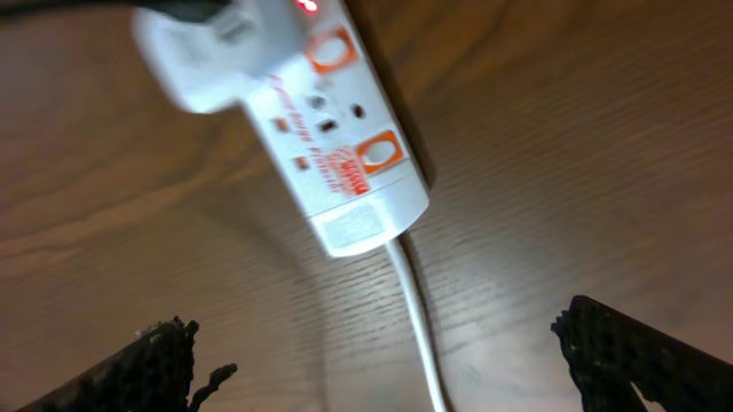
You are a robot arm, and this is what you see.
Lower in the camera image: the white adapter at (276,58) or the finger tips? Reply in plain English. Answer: In the camera image, the finger tips appear lower than the white adapter at (276,58).
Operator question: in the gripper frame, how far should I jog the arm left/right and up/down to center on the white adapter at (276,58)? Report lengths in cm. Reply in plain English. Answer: Aligning the claw with the white adapter at (276,58) in the tool frame takes 3.6 cm to the left and 6.2 cm up.
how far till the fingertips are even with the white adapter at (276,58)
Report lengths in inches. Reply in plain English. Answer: To be level with the white adapter at (276,58), the gripper must still advance 3.5 in.
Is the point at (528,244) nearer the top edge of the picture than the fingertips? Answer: Yes.
